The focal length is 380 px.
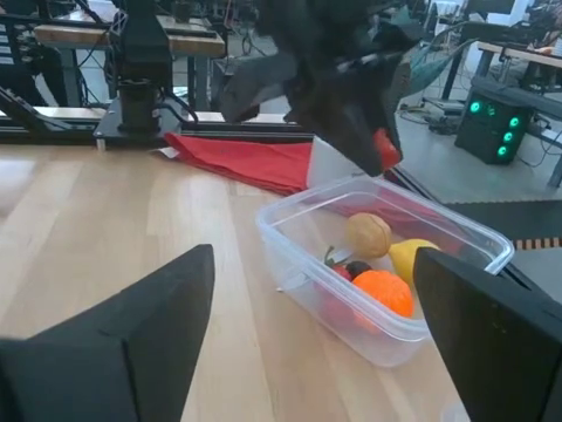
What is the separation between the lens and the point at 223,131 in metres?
0.641

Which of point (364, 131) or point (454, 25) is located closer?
point (364, 131)

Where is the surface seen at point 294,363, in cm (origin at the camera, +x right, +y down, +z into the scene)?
(1.0, 11.3, 28.2)

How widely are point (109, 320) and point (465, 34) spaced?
4.289 metres

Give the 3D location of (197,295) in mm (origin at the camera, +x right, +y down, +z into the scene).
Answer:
(-20, 20, 91)

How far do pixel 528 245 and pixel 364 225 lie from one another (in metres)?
2.043

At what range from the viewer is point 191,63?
2098 millimetres

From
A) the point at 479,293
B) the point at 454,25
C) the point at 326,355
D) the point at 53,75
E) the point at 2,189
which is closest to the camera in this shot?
the point at 479,293

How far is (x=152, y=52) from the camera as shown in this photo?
523 millimetres

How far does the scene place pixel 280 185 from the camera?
51.3 centimetres

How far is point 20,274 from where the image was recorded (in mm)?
326

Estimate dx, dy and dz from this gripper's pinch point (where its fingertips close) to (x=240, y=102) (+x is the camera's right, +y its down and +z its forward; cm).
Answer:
(-3.4, -8.4, 12.5)

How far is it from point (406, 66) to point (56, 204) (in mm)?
414

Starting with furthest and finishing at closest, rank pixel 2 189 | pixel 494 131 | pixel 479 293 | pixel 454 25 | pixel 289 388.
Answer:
pixel 454 25 → pixel 494 131 → pixel 2 189 → pixel 289 388 → pixel 479 293

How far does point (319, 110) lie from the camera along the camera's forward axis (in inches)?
10.63

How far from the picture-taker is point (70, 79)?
5.464 ft

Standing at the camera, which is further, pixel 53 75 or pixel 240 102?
pixel 53 75

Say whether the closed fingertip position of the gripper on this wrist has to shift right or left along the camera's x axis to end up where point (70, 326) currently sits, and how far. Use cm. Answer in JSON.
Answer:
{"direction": "left", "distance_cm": 4.6}

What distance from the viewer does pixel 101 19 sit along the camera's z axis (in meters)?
1.630

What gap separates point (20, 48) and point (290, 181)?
5.649 feet

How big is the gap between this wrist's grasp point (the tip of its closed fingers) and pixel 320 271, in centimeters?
16.6

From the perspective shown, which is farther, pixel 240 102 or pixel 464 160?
pixel 464 160

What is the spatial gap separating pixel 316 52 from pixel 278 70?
0.045 metres

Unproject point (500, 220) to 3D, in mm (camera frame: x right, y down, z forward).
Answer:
(1289, 58, 2223)

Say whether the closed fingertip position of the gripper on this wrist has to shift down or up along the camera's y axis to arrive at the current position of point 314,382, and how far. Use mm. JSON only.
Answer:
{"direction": "down", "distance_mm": 105}

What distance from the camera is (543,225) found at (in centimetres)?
222.1

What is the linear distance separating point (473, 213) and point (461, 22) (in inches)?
91.11
